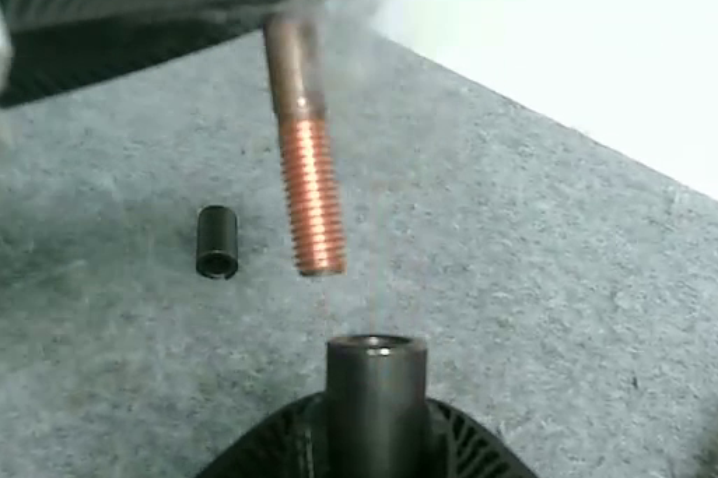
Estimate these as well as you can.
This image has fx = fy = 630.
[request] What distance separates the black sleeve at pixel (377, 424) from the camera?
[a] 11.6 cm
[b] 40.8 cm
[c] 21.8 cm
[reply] a
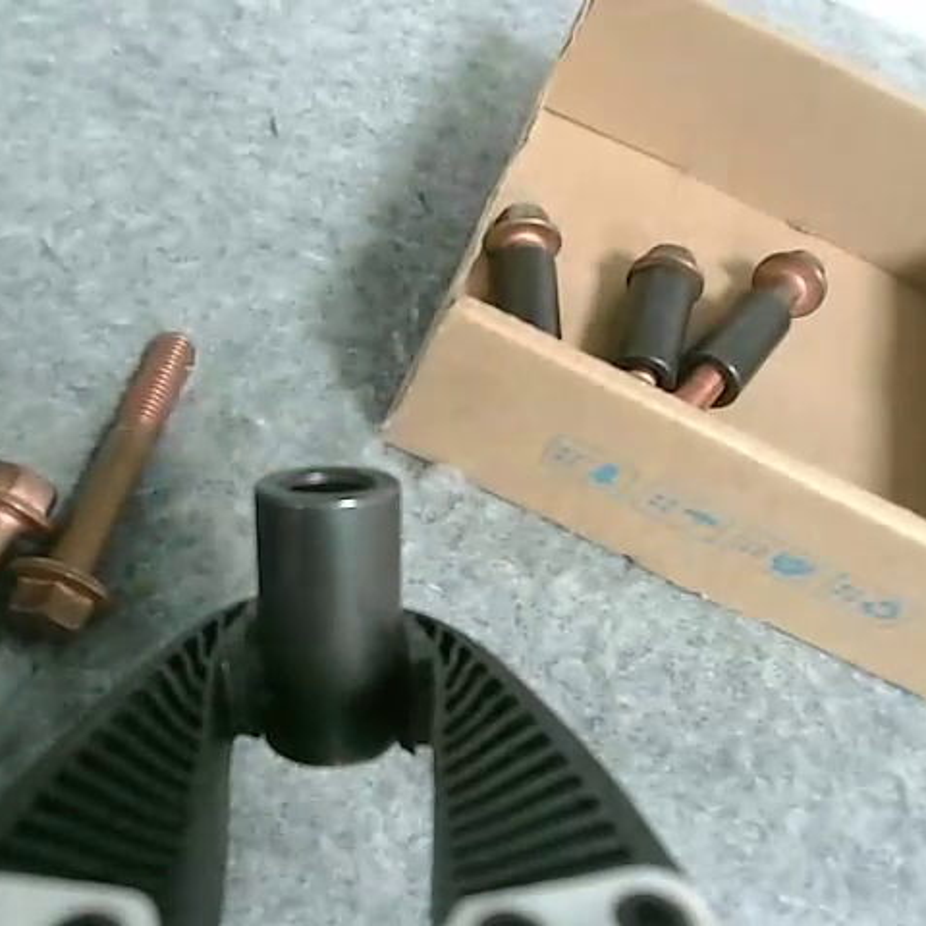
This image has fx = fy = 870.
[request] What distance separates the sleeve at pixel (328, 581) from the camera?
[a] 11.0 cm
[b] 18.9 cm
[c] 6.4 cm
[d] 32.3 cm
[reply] a
